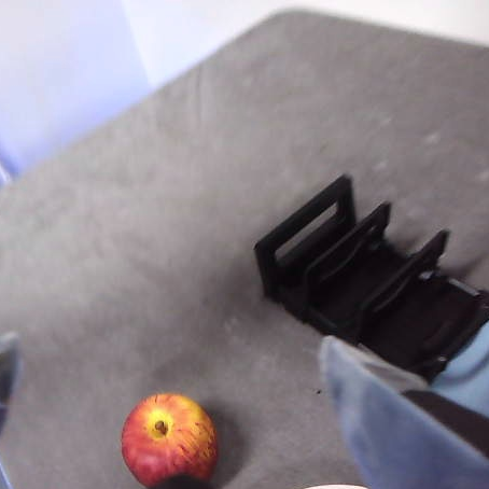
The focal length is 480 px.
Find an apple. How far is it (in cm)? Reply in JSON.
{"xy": [168, 437], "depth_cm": 35.4}
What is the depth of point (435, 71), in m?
0.644
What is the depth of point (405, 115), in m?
0.605
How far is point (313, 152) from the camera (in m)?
0.607
